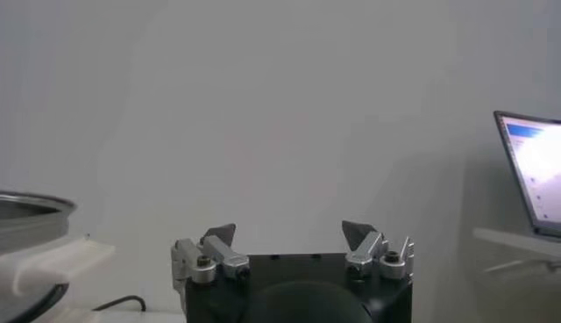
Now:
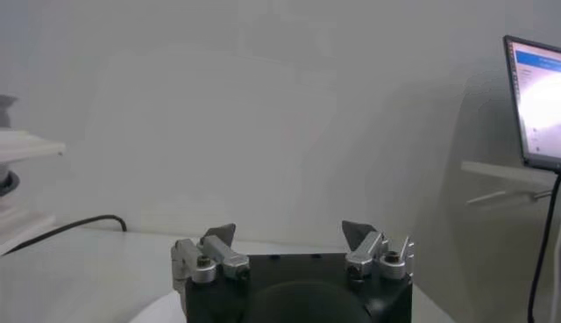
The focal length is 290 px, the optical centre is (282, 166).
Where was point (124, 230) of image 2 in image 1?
[144, 310]
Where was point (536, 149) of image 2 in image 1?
[544, 217]
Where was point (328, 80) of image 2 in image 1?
[337, 157]
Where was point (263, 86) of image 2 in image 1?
[278, 165]
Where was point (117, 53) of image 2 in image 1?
[148, 142]
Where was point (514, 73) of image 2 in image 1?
[509, 144]
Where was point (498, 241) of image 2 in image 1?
[526, 309]
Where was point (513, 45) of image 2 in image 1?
[503, 119]
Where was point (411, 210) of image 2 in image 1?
[429, 278]
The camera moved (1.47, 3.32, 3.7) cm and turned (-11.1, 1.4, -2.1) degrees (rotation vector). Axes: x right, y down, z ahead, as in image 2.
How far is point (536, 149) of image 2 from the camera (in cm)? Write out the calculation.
Same point in image 1: (544, 217)
Lens distortion: small
Corrected for the turn = (544, 217) rotated by (11.1, -1.4, 2.1) degrees = (526, 169)
Disparity in y = 169 - 149 = 20 px
Pixels from centre = 169 - 166 = 3 px
Depth = (focal length * move down - pixels from centre * move ahead) / disparity = (290 * 3.32 - 3 * 3.7) / 20 = (962.8 - 11.1) / 20 = 951.7 / 20 = 47.6 cm
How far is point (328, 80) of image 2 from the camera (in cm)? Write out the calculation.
Same point in image 1: (337, 157)
Lens distortion: small
Corrected for the turn = (337, 157) rotated by (11.1, -1.4, 2.1) degrees = (332, 102)
Disparity in y = 102 - 80 = 22 px
Pixels from centre = 102 - 166 = -64 px
Depth = (focal length * move down - pixels from centre * move ahead) / disparity = (290 * 3.32 - (-64) * 3.7) / 22 = (962.8 - (-236.8)) / 22 = 1199.6 / 22 = 54.5 cm
